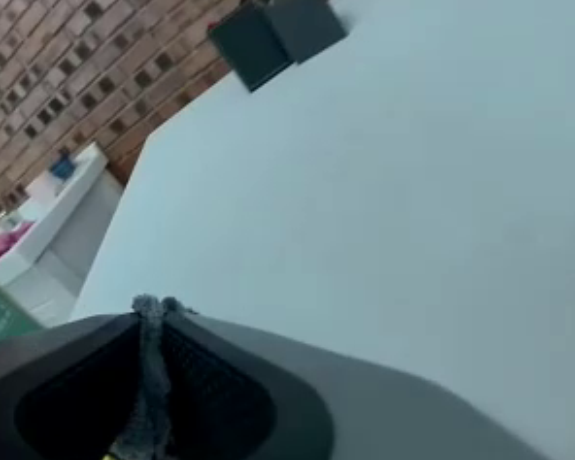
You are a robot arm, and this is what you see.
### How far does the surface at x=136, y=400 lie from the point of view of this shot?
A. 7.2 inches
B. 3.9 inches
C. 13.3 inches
B.

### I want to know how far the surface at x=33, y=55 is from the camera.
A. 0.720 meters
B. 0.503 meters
B.

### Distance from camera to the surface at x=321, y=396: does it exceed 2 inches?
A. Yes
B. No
A.

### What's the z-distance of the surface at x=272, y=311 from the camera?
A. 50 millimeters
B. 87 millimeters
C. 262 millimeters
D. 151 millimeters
D.

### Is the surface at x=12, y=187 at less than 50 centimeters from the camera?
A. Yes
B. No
B.

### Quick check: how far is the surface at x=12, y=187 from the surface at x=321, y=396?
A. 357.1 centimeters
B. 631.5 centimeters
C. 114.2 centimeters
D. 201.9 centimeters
C.

